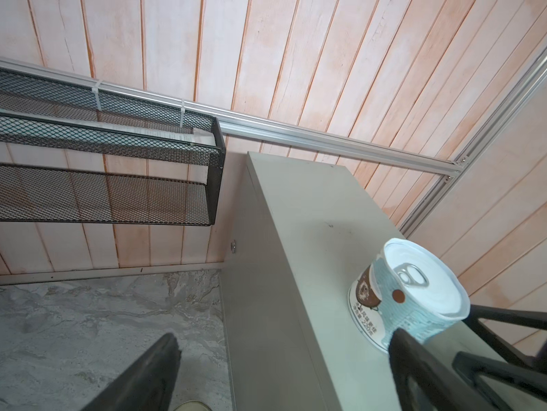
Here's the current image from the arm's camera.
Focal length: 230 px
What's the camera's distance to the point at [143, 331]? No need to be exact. 0.47 meters
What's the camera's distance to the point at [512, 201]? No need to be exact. 0.59 meters
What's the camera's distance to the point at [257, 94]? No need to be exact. 0.44 meters
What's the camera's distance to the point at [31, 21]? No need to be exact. 0.31 meters
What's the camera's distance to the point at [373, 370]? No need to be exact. 0.18 meters
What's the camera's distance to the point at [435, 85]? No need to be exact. 0.53 meters
